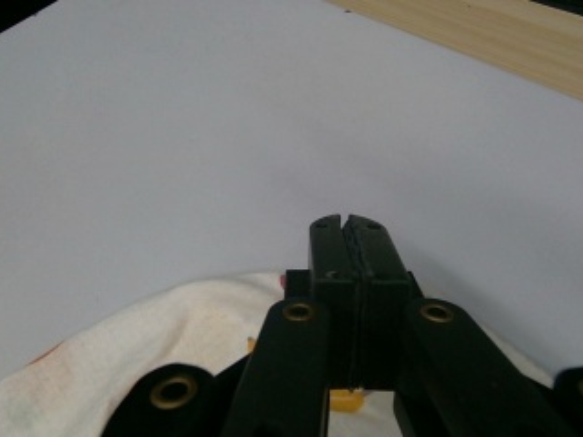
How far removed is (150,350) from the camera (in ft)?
0.479

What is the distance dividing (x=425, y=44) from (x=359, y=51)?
0.036 m

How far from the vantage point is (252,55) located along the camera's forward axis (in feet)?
0.773

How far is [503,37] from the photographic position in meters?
0.242

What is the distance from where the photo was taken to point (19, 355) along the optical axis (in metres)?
0.157

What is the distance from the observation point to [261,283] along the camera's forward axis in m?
0.151

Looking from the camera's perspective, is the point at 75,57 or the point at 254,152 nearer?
the point at 254,152

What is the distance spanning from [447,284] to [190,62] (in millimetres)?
194

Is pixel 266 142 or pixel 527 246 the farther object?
pixel 266 142

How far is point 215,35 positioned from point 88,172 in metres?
0.118

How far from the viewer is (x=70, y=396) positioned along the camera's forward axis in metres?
0.143

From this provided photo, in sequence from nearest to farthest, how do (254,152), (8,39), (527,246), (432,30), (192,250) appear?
(527,246) < (192,250) < (254,152) < (432,30) < (8,39)

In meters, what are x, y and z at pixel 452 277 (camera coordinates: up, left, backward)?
(-0.022, -0.060, -0.145)

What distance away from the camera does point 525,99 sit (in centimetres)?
18.5

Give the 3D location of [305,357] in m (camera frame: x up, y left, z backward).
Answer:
(-0.022, -0.002, -0.062)

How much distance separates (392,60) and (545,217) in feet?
0.376

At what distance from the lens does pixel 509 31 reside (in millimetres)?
244
